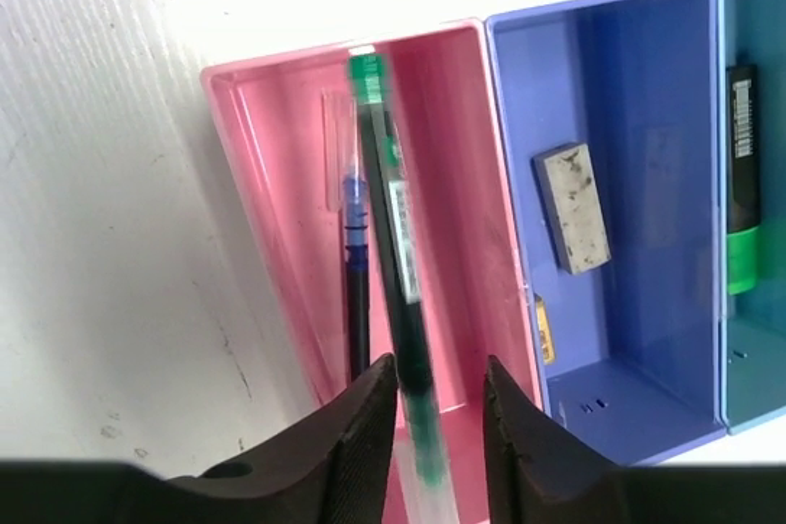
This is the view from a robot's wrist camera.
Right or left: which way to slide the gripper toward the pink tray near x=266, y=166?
Left.
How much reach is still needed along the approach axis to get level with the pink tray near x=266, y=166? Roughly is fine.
Around 9cm.
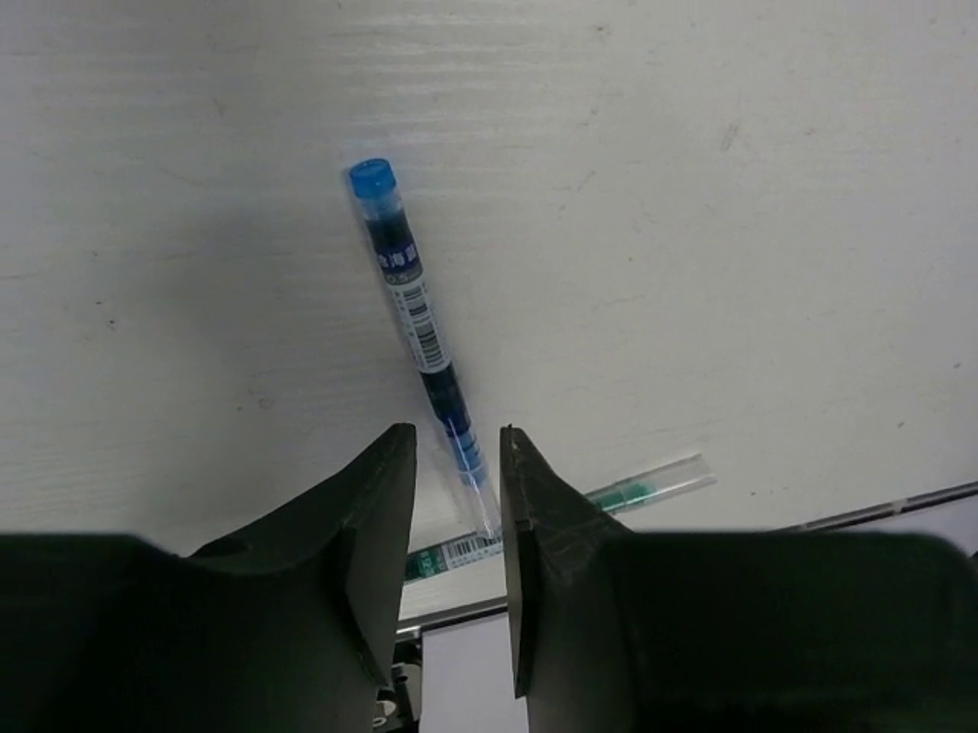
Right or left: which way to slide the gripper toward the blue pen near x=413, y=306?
Left.
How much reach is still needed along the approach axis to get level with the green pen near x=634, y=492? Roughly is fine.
Around 3cm.
